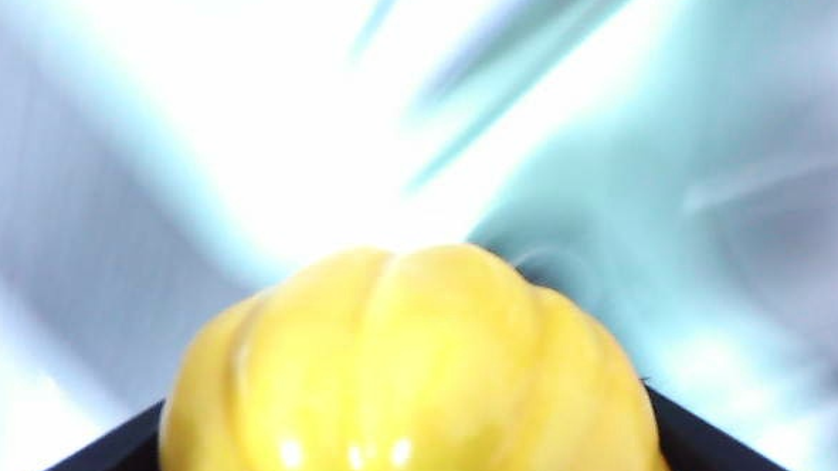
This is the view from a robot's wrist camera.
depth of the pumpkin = 3.1 inches
